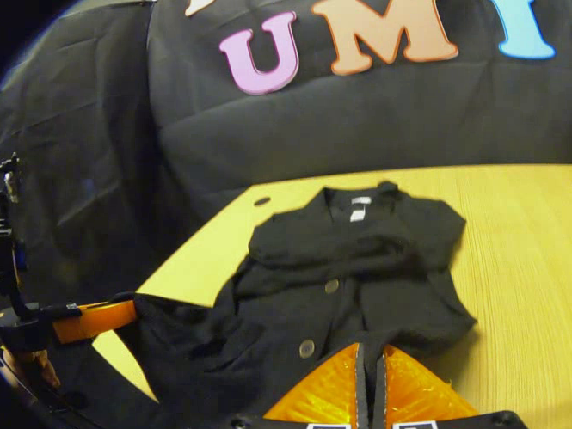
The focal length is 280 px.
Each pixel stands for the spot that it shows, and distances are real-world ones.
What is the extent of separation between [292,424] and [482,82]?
33.35 inches

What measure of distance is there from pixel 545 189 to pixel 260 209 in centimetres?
73.3

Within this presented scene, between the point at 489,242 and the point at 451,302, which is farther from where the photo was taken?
the point at 489,242

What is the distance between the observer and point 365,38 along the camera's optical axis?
0.635m

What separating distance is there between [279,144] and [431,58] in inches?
21.73

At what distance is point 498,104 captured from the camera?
554 millimetres

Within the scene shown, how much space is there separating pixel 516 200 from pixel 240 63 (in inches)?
36.26

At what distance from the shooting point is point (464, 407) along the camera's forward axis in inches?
2.44

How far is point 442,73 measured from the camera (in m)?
0.593

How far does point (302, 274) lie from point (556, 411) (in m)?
0.399

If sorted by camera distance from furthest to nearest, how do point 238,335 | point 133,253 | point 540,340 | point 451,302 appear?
point 133,253 → point 238,335 → point 451,302 → point 540,340

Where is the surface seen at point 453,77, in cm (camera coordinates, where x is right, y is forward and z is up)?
(40.4, 58.4, 44.1)

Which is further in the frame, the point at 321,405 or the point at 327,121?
the point at 327,121

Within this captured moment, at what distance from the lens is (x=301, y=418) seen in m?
0.074

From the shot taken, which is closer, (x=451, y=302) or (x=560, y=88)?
(x=451, y=302)

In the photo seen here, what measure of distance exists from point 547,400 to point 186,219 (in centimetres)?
136.3

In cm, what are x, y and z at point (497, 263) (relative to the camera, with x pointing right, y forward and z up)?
(29.8, 31.6, -7.2)

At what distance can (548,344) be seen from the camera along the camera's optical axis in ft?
0.562

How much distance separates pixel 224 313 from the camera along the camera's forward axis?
1.299 feet

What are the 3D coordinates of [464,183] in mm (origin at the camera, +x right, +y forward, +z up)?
(413, 573, 98)

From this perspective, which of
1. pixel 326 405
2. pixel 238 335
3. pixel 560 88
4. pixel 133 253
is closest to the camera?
pixel 326 405

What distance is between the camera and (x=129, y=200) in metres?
1.033

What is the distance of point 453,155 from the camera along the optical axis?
0.687 m
